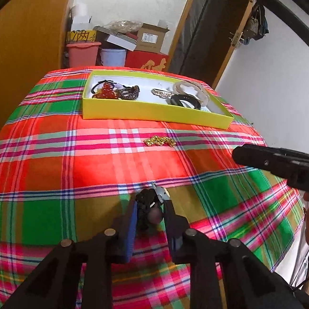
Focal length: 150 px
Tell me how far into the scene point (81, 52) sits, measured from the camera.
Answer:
About 0.649 metres.
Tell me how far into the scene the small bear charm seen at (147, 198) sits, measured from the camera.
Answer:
About 0.122 metres.
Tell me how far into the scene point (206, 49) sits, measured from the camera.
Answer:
About 1.578 metres.
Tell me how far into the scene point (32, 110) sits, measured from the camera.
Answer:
About 0.179 metres.
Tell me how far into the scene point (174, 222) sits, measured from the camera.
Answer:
About 0.088 metres.
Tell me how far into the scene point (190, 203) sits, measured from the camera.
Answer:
About 0.144 metres.
